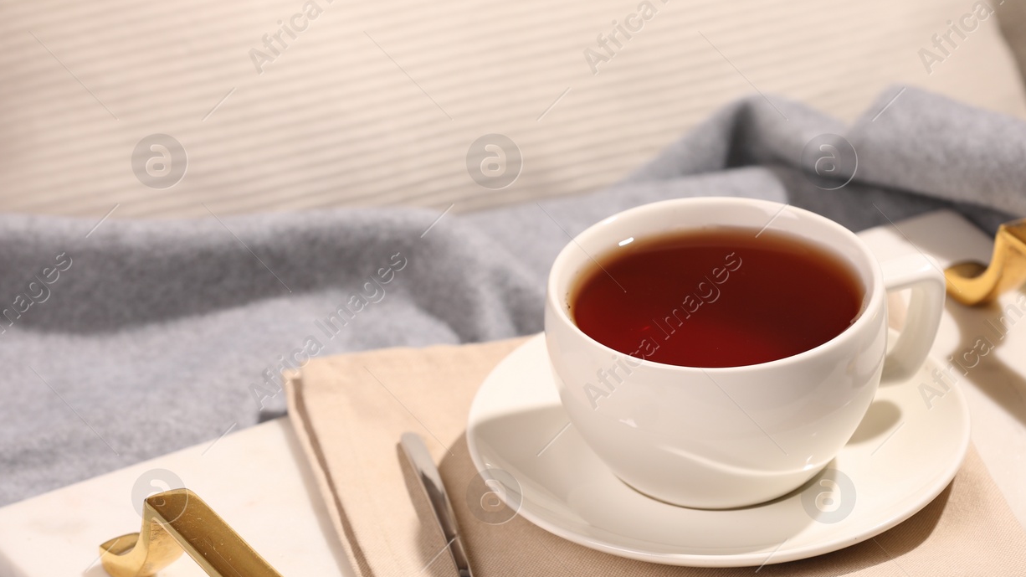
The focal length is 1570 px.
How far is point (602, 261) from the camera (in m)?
0.489
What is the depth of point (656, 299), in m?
0.480
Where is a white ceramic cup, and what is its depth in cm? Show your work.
Position in the image: (733, 403)
Endpoints: (561, 400), (934, 331)
Apparent size = sqrt((934 - 561)^2 + (400 - 331)^2) = 379 px
True size: about 10.9 cm
Distance = focal length * true size / apparent size = 1570 * 10.9 / 379 = 45.2 cm
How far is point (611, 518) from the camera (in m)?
0.472
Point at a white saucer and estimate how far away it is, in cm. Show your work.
Position in the image: (708, 537)
Endpoints: (479, 468), (945, 485)
Apparent size = sqrt((945 - 479)^2 + (485 - 468)^2) = 466 px
True size: about 14.3 cm
Distance = focal length * true size / apparent size = 1570 * 14.3 / 466 = 48.2 cm
